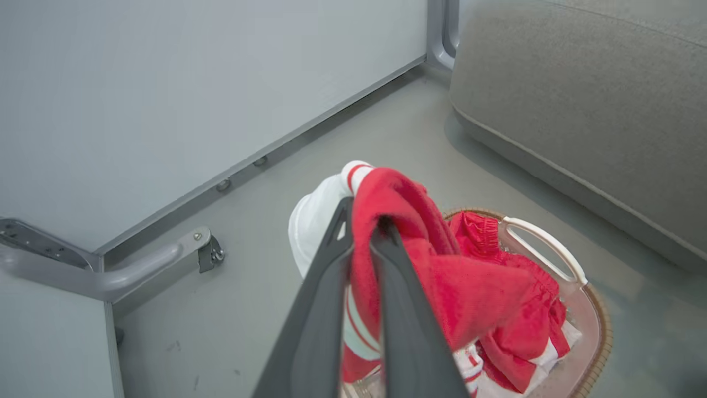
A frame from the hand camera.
[INFO] distance camera to pixel 357,96 (cm): 72
[INFO] clothing pixel: 397,194
